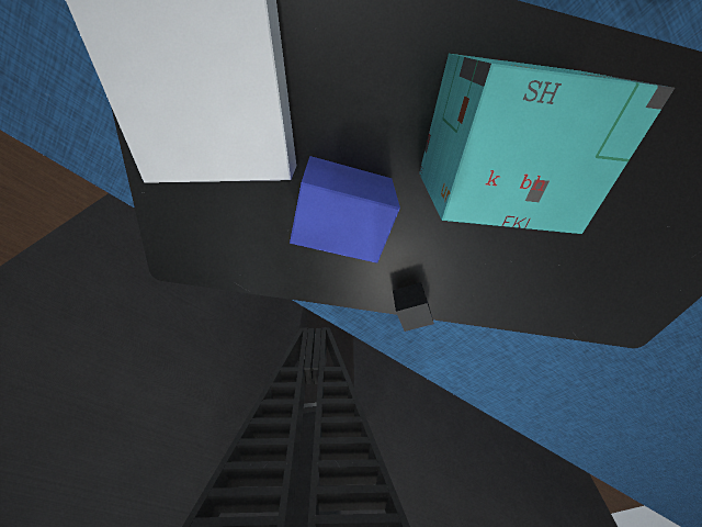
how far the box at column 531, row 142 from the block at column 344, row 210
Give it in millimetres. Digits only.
99
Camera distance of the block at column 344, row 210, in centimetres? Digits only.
18.6
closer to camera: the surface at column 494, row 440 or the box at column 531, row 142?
box at column 531, row 142
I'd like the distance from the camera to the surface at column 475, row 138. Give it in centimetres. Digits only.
14.1
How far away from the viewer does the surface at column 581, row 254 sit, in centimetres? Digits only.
26.3
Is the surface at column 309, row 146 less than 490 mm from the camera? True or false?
true
